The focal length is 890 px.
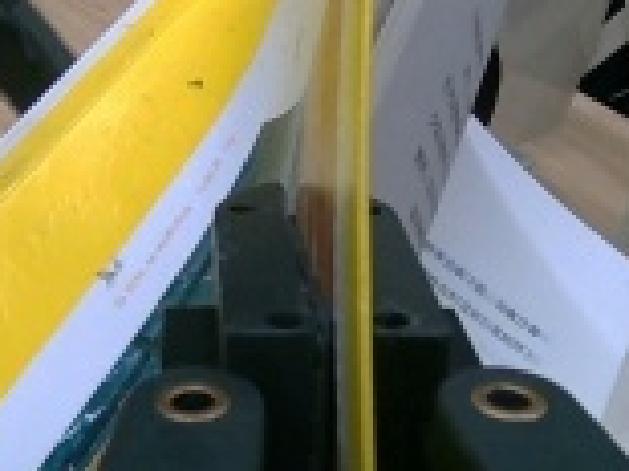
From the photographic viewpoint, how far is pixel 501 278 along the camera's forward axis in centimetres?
17.2

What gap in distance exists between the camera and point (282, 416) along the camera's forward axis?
78 millimetres

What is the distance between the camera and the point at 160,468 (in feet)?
0.202

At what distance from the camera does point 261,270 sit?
89 mm

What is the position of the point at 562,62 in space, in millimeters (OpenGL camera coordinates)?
(124, 88, -460)

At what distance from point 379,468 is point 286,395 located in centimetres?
1.0

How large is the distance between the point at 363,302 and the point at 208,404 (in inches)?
0.73

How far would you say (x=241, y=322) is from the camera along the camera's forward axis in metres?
0.078

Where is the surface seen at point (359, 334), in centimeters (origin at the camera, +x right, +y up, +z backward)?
(0.4, -0.9, -8.0)

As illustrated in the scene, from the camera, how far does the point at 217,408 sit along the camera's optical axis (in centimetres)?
7.0

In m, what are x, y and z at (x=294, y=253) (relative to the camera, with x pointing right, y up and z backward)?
(-0.002, -0.002, -0.094)

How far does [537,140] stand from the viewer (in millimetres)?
524

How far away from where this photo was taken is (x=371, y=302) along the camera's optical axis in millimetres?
84

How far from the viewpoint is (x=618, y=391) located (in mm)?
348
